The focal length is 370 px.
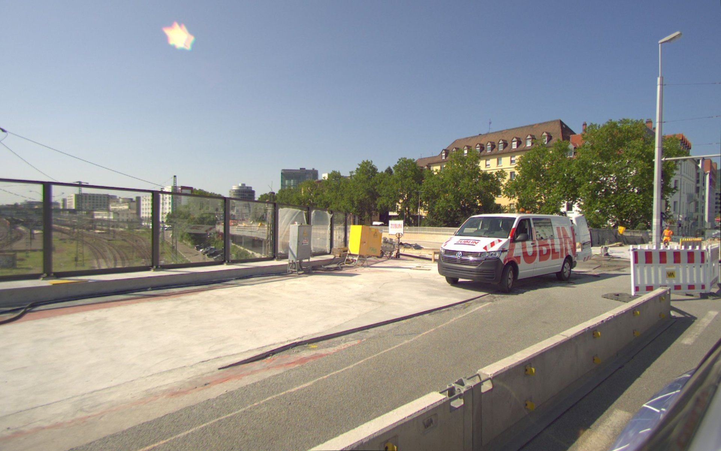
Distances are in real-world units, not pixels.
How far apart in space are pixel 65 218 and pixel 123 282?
5.45 ft

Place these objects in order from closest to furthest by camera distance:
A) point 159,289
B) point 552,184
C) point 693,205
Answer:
point 159,289, point 552,184, point 693,205

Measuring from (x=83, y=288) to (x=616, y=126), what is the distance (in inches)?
2370

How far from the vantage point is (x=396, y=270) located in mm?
12809

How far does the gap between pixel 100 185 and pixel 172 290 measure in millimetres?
2647

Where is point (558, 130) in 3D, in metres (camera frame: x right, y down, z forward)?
(41.89, -17.89, 76.80)

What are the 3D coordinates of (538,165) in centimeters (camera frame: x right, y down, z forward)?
(2811, -827, 5720)

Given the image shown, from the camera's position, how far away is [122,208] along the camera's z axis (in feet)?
27.2

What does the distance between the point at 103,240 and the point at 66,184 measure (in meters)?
1.29

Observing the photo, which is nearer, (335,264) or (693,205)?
(335,264)

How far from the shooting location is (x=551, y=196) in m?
56.6

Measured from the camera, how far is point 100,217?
797 centimetres

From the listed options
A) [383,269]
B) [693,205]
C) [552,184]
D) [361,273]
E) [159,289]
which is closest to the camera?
[159,289]

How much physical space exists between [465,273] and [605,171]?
5685 cm

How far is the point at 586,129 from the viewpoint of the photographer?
54237 mm

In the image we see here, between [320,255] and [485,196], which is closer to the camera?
[320,255]

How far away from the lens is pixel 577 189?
58.0m

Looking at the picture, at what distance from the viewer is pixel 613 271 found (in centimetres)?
1282

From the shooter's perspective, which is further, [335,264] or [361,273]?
[335,264]

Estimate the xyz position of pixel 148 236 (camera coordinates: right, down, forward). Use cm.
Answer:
(-489, 34, 881)

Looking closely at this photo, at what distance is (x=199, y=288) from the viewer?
8.22m

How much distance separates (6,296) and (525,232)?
11.3 metres

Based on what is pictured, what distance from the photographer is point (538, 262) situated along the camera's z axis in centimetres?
1005
